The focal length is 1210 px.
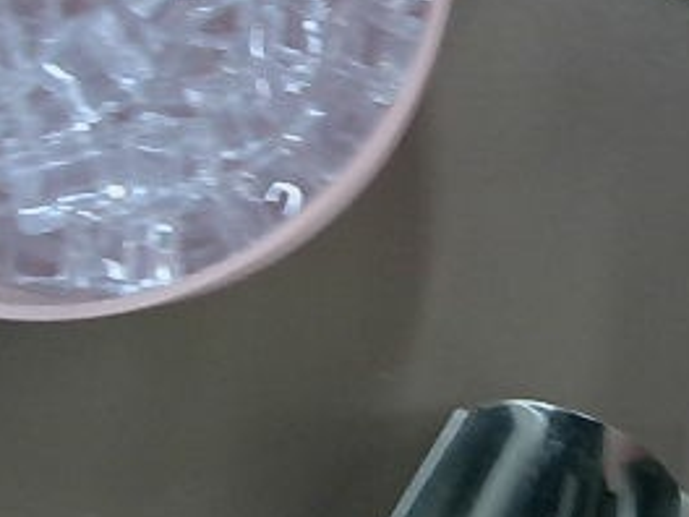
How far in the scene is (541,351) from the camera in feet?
1.217

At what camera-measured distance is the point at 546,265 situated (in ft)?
1.230

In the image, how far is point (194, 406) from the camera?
38.8cm

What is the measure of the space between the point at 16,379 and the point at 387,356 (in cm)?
11.9

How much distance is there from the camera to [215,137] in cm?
34.7

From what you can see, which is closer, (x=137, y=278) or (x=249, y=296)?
(x=137, y=278)

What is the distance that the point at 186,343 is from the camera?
39.2cm

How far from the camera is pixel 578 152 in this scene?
0.379 m

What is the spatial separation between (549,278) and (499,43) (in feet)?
0.260

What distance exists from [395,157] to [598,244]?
71 millimetres

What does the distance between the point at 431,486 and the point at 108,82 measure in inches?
5.82

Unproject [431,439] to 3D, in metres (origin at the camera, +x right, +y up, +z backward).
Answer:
(0.027, -0.056, -0.373)

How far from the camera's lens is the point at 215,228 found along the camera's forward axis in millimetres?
338

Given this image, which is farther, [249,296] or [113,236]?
[249,296]

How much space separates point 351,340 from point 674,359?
0.101m

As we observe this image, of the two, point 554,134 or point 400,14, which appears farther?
point 554,134

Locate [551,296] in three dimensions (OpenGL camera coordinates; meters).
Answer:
(0.065, -0.012, -0.373)

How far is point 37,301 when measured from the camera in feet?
1.089

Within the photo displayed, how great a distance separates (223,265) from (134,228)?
49 mm

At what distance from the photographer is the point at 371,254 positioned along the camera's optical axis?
38.6cm

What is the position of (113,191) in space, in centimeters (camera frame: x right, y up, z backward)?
(-6.4, 1.9, -34.9)
